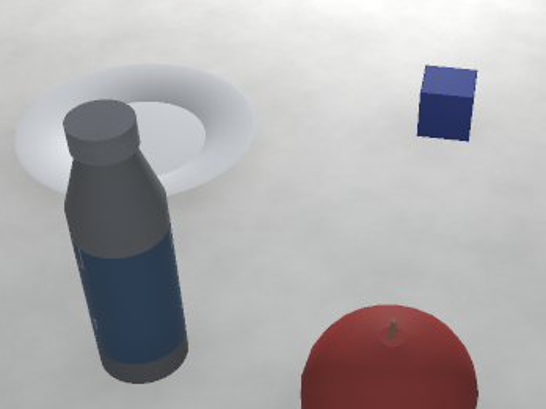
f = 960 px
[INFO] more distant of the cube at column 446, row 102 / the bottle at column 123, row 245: The cube
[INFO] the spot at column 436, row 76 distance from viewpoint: 24.9 inches
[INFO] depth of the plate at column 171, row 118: 25.9 inches
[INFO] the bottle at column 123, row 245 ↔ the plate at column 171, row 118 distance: 9.6 inches
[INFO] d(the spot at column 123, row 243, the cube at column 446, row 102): 10.8 inches
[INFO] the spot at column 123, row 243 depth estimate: 16.8 inches
